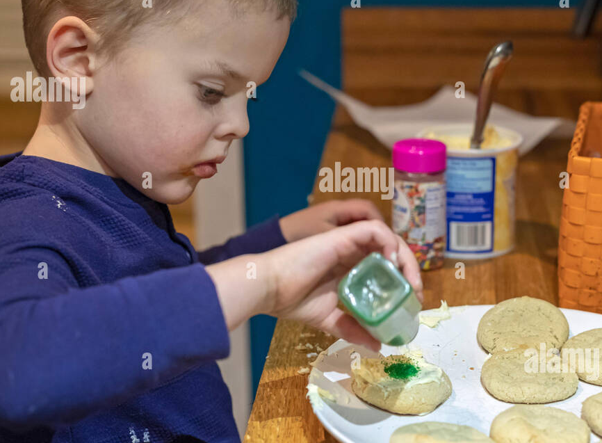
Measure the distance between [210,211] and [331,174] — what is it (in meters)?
0.59

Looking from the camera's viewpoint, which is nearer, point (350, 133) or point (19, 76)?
point (350, 133)

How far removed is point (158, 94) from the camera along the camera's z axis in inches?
32.3

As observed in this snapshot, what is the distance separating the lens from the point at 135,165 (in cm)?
88

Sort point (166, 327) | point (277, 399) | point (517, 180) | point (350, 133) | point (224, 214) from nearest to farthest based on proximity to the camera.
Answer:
point (166, 327) < point (277, 399) < point (517, 180) < point (350, 133) < point (224, 214)

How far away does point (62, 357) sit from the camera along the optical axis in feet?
2.13

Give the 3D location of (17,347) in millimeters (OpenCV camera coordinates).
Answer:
(-194, 86, 648)

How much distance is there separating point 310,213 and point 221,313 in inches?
18.9

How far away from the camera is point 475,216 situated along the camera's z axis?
1.13 metres

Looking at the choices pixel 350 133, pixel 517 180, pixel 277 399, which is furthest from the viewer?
pixel 350 133

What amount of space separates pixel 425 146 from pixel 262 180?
0.89 metres

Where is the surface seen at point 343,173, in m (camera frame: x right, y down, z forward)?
(0.06, -0.07, 1.40)

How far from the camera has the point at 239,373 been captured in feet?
6.54

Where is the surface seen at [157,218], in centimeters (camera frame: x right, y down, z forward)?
(-15, 0, 99)

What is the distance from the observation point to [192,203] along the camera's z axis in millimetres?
2413

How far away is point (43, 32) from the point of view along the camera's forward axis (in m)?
0.87

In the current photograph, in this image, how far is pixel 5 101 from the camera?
2.54 meters

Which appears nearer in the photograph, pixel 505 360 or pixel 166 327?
pixel 166 327

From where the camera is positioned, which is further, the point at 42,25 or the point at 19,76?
the point at 19,76

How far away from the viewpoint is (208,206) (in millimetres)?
1928

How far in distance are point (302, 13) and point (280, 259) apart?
117cm

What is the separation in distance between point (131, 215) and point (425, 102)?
0.86 metres

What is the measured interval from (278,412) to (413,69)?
44.9 inches
